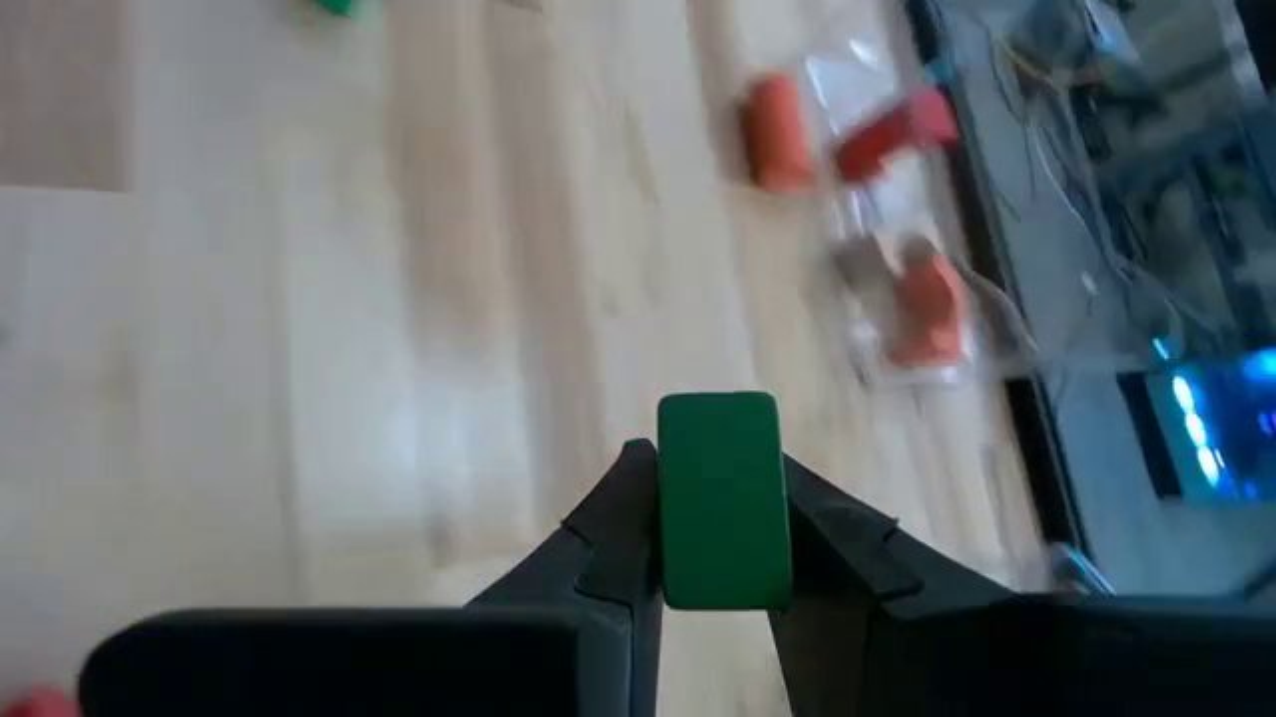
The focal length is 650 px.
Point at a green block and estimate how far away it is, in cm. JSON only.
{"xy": [722, 500], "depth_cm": 7.9}
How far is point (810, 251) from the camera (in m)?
0.400
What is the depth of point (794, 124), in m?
0.371
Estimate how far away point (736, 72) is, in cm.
40.2
